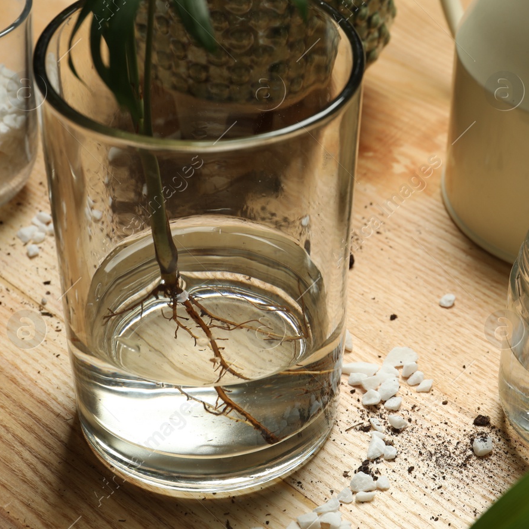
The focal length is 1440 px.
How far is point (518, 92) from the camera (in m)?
0.49
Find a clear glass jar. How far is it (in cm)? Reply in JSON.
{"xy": [225, 234], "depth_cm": 47.0}
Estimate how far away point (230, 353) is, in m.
0.45
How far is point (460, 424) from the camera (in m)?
0.47
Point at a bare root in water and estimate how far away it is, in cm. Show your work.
Pixel: (208, 335)
Endpoints: (162, 282), (276, 442)
Span in the image = sqrt((276 - 162)**2 + (442 - 282)**2) = 196 px
Real span ~ 6.2 cm
Distance = focal length * real span / span in the image = 1440 * 6.2 / 196 = 45.6 cm
